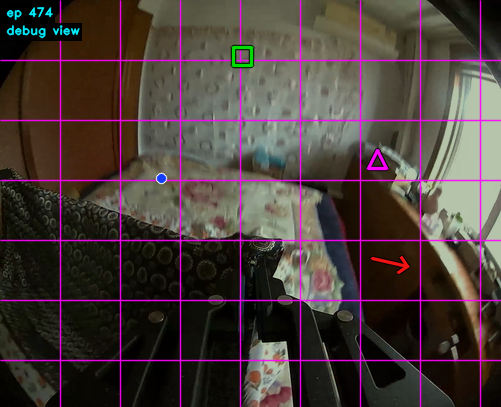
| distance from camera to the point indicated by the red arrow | 0.85 m. |
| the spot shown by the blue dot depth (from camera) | 1.10 m. |
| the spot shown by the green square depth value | 1.38 m. |
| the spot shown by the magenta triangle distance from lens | 1.34 m. |
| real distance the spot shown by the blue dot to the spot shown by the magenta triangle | 1.64 m. |
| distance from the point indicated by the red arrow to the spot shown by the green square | 2.12 m. |
